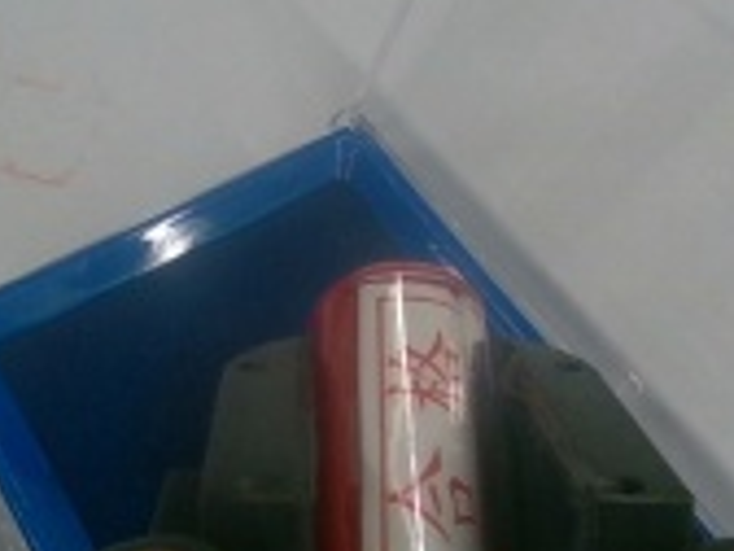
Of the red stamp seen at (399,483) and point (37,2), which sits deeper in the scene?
point (37,2)

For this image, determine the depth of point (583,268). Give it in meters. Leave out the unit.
0.181

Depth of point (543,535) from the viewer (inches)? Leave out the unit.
3.2

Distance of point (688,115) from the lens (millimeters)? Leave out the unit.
205

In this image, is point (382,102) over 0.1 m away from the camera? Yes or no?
yes

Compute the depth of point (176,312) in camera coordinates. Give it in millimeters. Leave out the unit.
150

